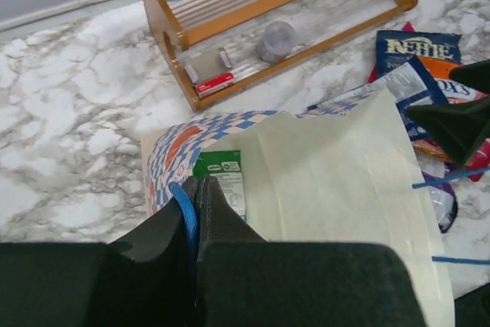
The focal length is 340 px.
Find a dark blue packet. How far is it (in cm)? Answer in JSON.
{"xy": [397, 46], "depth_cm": 61.3}
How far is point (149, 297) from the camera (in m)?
0.050
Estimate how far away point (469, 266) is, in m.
0.553
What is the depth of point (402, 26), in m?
0.674
